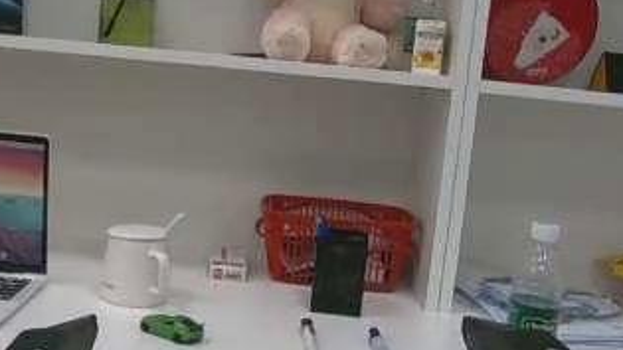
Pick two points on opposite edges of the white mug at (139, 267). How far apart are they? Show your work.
True size ≈ 10.7 cm
Edge pixels: (134, 306), (145, 226)
Apparent size = sqrt((145 - 134)^2 + (306 - 226)^2) = 81 px
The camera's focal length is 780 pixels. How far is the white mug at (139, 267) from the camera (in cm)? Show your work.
Distance = focal length * true size / apparent size = 780 * 10.7 / 81 = 103.0 cm
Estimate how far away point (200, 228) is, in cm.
137.4
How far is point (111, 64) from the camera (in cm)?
128.3
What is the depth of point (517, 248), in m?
1.359
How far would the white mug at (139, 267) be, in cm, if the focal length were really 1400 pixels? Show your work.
Distance = focal length * true size / apparent size = 1400 * 10.7 / 81 = 184.9 cm
